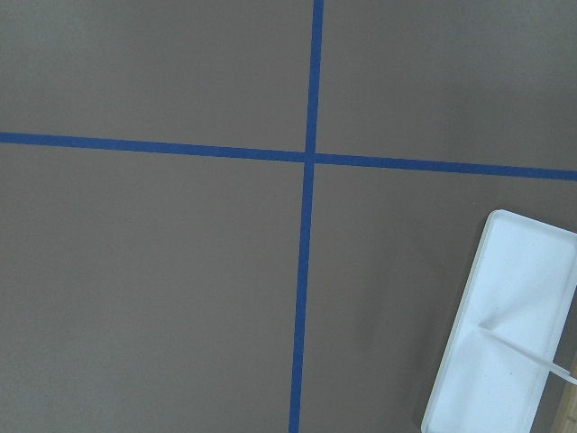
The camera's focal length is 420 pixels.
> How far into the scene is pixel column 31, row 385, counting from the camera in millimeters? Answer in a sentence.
The range from the camera to pixel column 31, row 385 is 401mm.
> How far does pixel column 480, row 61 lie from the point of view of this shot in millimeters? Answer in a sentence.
The z-distance from the camera to pixel column 480, row 61 is 415mm.
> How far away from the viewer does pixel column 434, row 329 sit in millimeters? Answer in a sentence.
Seen from the camera, pixel column 434, row 329 lies at a depth of 420mm.
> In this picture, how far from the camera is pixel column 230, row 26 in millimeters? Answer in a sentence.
Relative to the camera, pixel column 230, row 26 sits at a depth of 401mm.
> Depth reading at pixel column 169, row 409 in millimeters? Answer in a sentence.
Pixel column 169, row 409 sits 408mm from the camera.
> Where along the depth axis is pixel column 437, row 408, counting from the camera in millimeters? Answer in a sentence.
Along the camera's viewing axis, pixel column 437, row 408 is 419mm out.
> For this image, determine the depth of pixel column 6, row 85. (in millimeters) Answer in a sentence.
Pixel column 6, row 85 appears at a camera distance of 391mm.
